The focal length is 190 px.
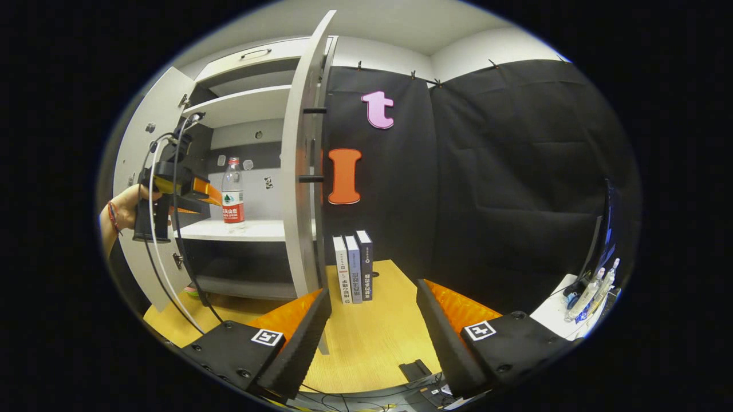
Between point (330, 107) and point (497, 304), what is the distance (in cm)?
150.1

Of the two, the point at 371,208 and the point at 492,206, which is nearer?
the point at 492,206

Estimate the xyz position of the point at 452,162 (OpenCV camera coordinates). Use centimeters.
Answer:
(47.5, -30.5, 91.8)

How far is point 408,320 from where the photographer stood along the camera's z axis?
0.51 meters

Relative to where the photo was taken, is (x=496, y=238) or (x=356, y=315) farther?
(x=496, y=238)

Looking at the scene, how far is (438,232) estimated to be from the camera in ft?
3.42

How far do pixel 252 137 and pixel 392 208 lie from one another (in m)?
0.81

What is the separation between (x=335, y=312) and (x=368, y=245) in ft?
1.01

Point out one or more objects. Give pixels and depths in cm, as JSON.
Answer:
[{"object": "tabletop", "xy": [372, 337], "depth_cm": 42.4}]

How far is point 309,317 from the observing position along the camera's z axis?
92 millimetres

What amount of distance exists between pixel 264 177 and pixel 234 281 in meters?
0.48

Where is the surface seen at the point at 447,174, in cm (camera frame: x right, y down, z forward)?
(45.6, -23.5, 95.4)

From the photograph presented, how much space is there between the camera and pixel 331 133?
85.0 centimetres

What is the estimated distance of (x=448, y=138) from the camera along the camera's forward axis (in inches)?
35.85

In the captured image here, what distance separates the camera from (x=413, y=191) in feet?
3.28

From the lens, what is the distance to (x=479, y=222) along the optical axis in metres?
0.81

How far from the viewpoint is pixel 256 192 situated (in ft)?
2.15

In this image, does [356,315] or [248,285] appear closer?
[248,285]
